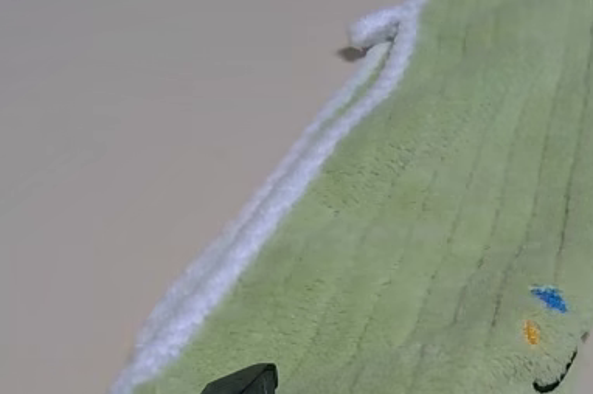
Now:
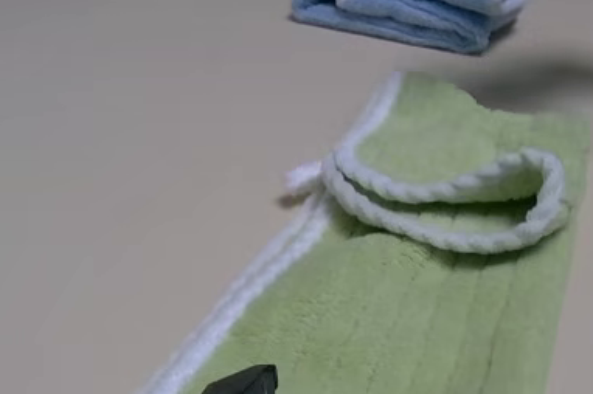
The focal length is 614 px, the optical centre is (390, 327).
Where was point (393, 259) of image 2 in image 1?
[473, 108]
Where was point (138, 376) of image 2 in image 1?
[229, 213]
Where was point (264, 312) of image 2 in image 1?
[353, 154]
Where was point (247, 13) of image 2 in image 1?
out of view
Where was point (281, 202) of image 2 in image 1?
[344, 54]
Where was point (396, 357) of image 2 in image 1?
[478, 203]
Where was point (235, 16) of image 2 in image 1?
out of view
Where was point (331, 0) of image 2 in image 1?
out of view
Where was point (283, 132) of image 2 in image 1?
out of view
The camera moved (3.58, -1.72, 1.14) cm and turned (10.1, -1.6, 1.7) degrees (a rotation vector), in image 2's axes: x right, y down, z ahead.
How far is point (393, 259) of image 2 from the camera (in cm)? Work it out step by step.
Match in image 1: (473, 108)
Lens distortion: small
Corrected for the turn = (473, 108) rotated by (-10.1, 1.6, -1.7) degrees = (482, 221)
Shift in x = 482 - 393 = 89 px
Pixels from centre = 482 - 390 = 92 px
Depth = (focal length · move right - pixels from centre · move ahead) / shift = (614 · 3.58 - 92 · 1.14) / 89 = (2198.12 - 104.88) / 89 = 2093.24 / 89 = 23.5 cm
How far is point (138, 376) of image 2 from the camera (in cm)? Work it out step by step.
Match in image 1: (229, 213)
Lens distortion: small
Corrected for the turn = (229, 213) rotated by (-10.1, 1.6, -1.7) degrees = (248, 327)
Shift in x = 248 - 138 = 110 px
Pixels from centre = 248 - 390 = -142 px
Depth = (focal length · move right - pixels from centre · move ahead) / shift = (614 · 3.58 - (-142) · 1.14) / 110 = (2198.12 - (-161.88)) / 110 = 2360 / 110 = 21.5 cm
